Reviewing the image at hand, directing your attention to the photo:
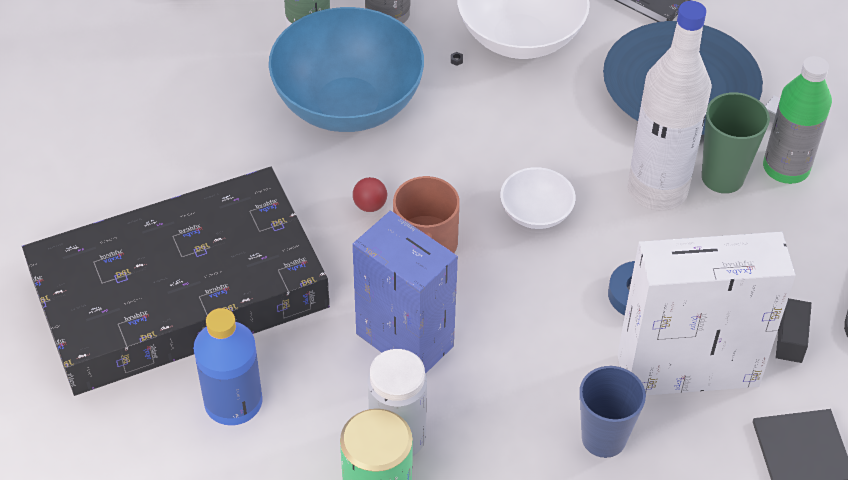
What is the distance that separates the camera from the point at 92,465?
5.579 ft

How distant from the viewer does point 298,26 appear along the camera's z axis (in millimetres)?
2028

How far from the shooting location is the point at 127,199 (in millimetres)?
1933

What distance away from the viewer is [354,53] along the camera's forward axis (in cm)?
206.7

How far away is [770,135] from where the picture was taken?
6.363ft

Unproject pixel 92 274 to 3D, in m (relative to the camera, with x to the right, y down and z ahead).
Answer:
(-0.379, 0.039, 1.788)

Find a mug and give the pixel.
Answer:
(430, 208)

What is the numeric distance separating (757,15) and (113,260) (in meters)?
0.945

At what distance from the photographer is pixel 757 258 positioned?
161.9cm

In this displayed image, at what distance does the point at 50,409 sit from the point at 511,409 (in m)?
0.514

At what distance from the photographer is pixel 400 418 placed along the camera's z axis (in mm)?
1614

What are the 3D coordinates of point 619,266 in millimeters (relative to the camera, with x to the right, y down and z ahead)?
(231, 31, 1852)

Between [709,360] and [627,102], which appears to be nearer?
[709,360]

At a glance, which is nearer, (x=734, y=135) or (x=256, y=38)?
(x=734, y=135)

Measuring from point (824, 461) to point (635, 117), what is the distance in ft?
1.708

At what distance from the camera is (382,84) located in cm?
205.0

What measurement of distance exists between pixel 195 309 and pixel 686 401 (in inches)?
22.10

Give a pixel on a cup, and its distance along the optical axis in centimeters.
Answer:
(732, 140), 185.7 centimeters

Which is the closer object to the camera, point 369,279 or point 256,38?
point 369,279
